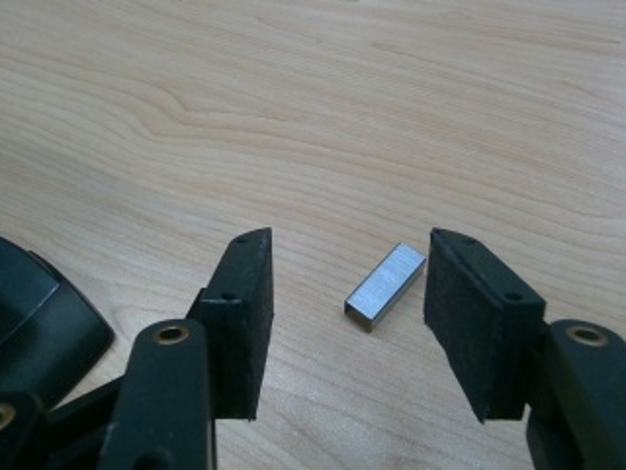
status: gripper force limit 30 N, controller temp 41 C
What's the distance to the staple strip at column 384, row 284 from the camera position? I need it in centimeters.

15.7

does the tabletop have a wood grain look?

Yes, it has a light wood grain pattern.

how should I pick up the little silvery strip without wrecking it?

Grip it gently across its long sides, since squeezing too hard could bend or break it.

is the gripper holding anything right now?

No, nothing is clamped between the jaws.

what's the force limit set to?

30 N

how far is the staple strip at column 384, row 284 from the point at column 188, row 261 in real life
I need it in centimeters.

8.2

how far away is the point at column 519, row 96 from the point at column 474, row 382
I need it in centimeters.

20.5

